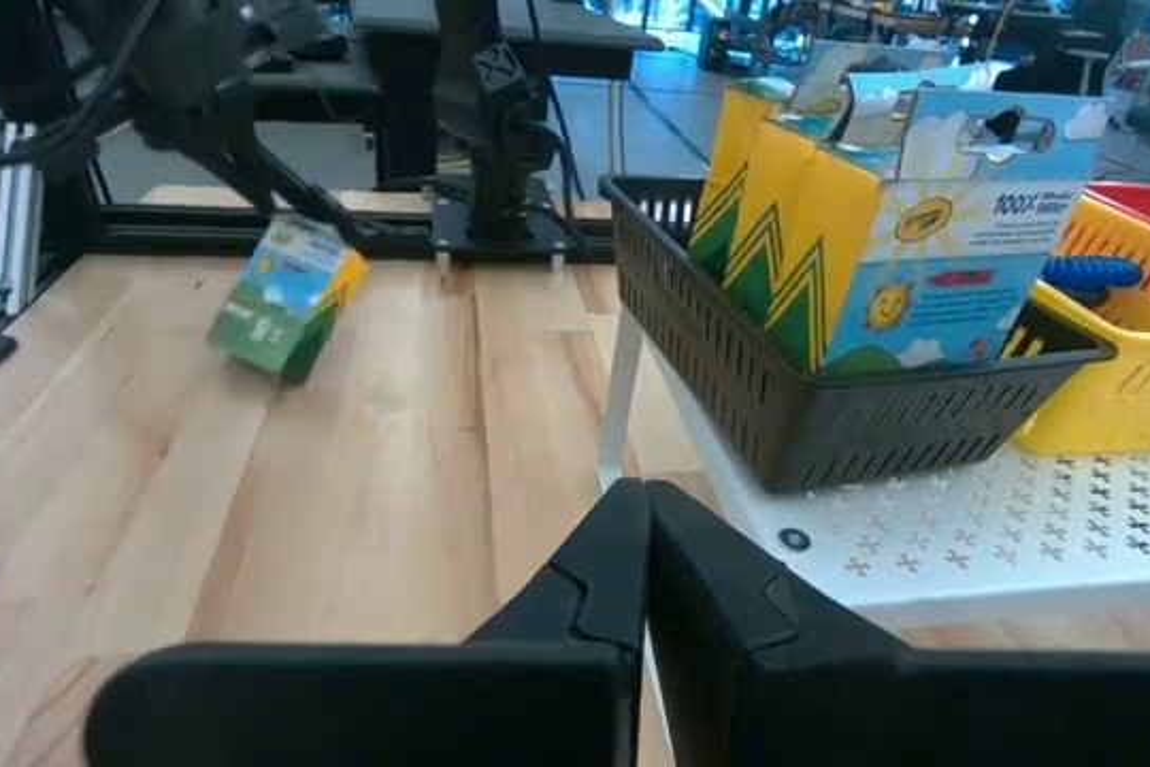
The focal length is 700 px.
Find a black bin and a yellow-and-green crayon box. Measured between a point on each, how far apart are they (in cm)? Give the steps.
Black bin: pixel (818, 429), depth ≈ 18.6 cm
Yellow-and-green crayon box: pixel (895, 237), depth ≈ 16.5 cm
Difference in the image plane ≈ 4.9 cm
Depth difference = 18.6 − 16.5 = 2.1 cm
Total distance = √(difference in the image plane² + depth difference²) = √(4.9² + 2.1²) = 5.3 cm
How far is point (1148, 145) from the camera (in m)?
4.051
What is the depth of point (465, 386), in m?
0.487
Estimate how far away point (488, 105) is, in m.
0.579
